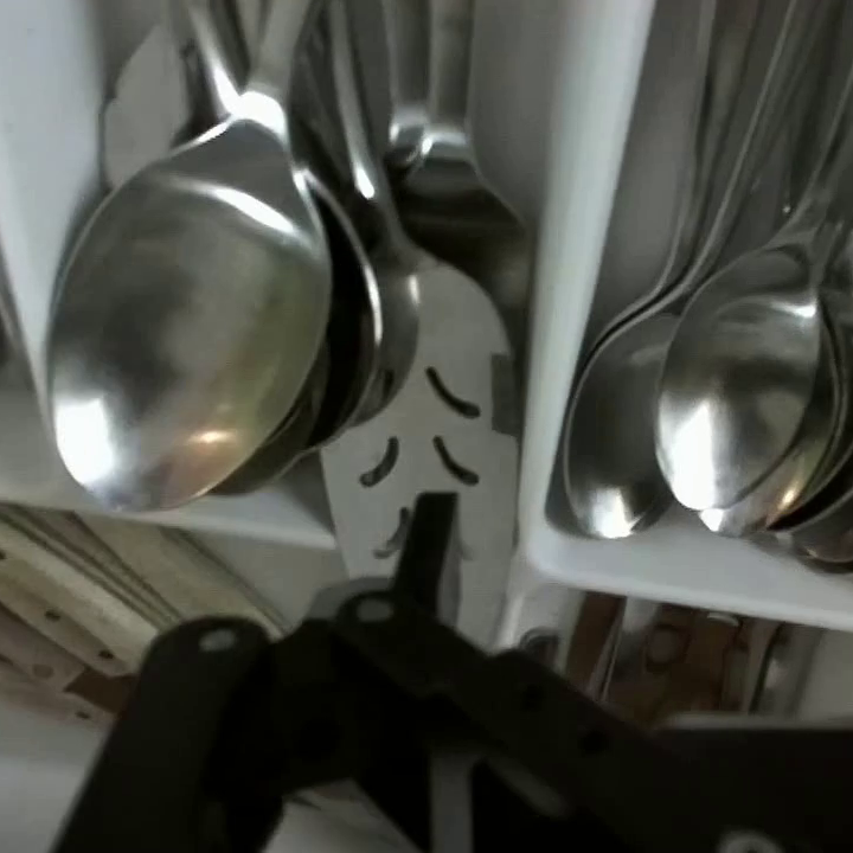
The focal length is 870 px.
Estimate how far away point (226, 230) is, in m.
0.184
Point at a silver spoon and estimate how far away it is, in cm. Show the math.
Pixel: (191, 309)
Edge pixels: (70, 255), (327, 255)
Apparent size = 327 - 70 = 257 px
Physical size ≈ 5.6 cm
Depth = focal length × physical size / apparent size = 870 × 5.6 / 257 = 19.0 cm
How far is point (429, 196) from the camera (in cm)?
19.5
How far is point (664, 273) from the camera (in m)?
0.197
